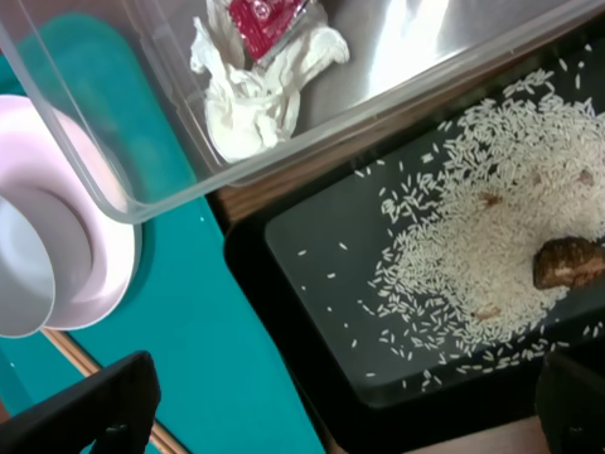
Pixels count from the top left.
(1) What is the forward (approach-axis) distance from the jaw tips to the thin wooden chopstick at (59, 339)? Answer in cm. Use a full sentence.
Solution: Projected onto the approach axis, the distance from the fingertips to the thin wooden chopstick at (59, 339) comes to 21.5cm.
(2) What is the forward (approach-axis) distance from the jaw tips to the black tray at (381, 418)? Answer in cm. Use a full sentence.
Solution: Projected onto the approach axis, the distance from the fingertips to the black tray at (381, 418) comes to 14.8cm.
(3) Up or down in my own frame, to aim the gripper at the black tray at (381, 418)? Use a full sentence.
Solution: In the gripper frame, pointing straight at the black tray at (381, 418) requires the gripper to move down.
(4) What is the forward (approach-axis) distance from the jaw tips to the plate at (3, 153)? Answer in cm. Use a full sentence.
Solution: Projected onto the approach axis, the distance from the fingertips to the plate at (3, 153) comes to 24.7cm.
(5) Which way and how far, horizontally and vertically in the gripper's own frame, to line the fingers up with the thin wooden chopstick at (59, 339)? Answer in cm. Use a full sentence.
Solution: Aligning the claw with the thin wooden chopstick at (59, 339) in the end effector's frame takes 25.9cm left and 17.4cm down.
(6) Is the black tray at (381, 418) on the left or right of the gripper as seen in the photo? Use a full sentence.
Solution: Measured against the claw, the black tray at (381, 418) lies right.
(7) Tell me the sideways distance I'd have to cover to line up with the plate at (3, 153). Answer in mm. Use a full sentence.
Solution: Laterally, the plate at (3, 153) lies away from the gripper tips by 278mm left.
